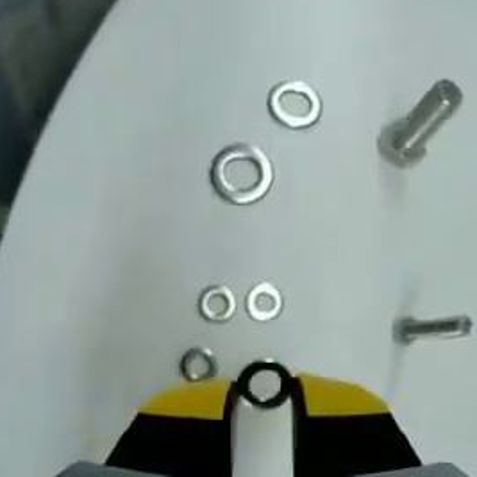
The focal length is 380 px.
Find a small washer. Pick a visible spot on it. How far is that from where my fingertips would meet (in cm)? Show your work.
Where the fingertips would meet: at (263, 386), depth ≈ 12.5 cm
Small washer: at (295, 88), depth ≈ 24.0 cm
Forward = object depth - fingertip depth = 24.0 - 12.5 = 11.5 cm
Right of the fingertips ≈ 2.5 cm
Down from the fingertips ≈ -14.4 cm
Distance = √(forward² + right² + down²) = √(11.5² + 2.5² + (-14.4)²) = 18.6 cm
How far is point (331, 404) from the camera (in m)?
0.09
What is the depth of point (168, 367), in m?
0.18
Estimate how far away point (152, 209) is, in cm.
20.5
